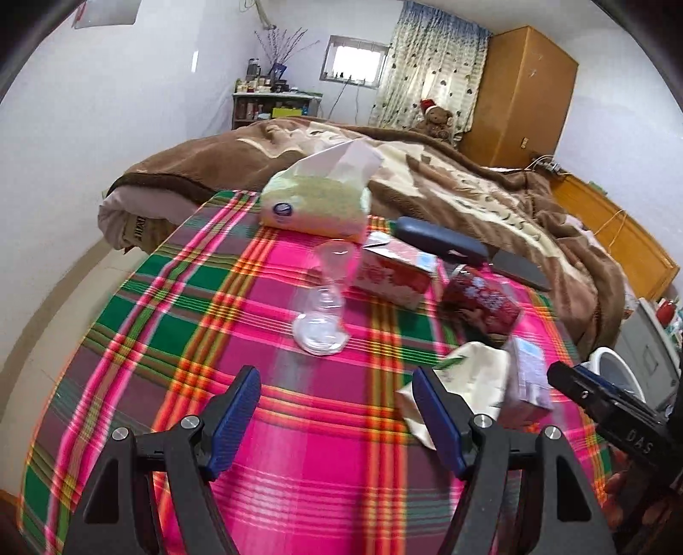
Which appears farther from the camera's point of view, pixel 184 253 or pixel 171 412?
pixel 184 253

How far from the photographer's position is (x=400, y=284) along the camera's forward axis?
24.3cm

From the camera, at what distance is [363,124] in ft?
6.88

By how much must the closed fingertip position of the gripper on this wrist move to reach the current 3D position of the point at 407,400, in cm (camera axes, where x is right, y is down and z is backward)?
(4.8, 3.5, -3.8)

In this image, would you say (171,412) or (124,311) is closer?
(171,412)

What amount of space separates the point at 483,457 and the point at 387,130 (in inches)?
62.82

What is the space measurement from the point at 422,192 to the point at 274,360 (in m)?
0.56

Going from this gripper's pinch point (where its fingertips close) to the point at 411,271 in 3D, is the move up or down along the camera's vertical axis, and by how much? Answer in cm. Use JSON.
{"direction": "up", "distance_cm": 6.0}

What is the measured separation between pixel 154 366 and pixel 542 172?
2.23 metres

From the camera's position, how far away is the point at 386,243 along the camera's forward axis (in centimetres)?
23.9

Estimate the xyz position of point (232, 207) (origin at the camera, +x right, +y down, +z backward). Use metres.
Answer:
(-0.155, -0.135, -0.345)

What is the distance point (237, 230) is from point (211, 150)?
33.3 centimetres

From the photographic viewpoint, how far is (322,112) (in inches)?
79.87

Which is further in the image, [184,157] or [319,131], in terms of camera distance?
[319,131]

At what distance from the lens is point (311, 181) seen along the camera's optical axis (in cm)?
30.1

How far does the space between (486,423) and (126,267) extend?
1084mm

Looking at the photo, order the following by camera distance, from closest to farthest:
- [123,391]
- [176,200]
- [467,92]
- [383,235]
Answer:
[123,391] < [383,235] < [176,200] < [467,92]

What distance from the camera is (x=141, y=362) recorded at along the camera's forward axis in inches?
6.13

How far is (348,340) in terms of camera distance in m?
0.22

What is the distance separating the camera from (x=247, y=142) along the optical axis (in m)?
0.57

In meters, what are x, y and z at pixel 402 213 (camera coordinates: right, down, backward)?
(0.129, -0.175, -0.505)

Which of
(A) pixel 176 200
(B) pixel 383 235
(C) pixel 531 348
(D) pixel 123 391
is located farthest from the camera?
(A) pixel 176 200

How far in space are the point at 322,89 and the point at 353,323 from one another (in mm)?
2596

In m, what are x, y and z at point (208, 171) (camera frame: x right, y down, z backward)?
(-0.265, -0.262, -0.443)

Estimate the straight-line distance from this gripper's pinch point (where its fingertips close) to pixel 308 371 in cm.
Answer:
6.5

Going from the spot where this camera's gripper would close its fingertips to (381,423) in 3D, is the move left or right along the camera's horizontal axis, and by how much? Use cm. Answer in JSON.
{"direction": "right", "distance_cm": 3.0}

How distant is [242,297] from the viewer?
0.23 meters
